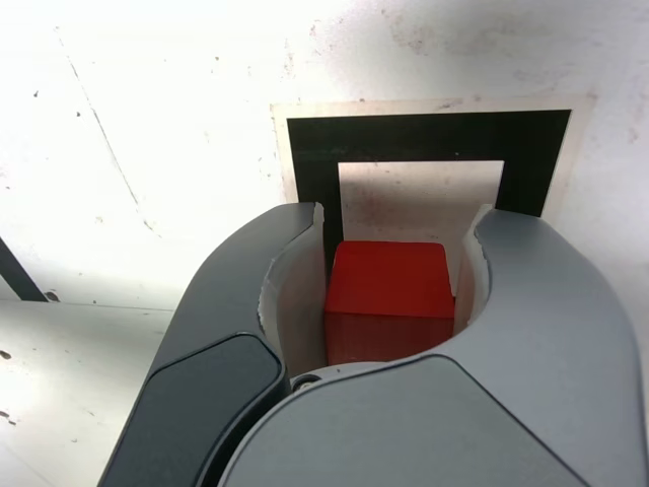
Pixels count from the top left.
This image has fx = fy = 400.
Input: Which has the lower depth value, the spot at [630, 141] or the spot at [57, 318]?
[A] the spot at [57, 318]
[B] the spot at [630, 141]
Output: B
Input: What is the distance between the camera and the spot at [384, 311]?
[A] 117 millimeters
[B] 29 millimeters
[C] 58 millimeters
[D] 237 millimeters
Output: A
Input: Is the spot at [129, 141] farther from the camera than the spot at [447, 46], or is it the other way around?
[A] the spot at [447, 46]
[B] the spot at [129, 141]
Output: B
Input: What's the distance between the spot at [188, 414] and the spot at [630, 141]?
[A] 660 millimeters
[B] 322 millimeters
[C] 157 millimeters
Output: C
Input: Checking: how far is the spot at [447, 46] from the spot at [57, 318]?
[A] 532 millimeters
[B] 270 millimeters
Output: B
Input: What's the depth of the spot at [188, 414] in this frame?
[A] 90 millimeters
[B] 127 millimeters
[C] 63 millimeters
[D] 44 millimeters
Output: C
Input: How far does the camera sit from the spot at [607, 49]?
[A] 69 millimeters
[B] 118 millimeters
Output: B
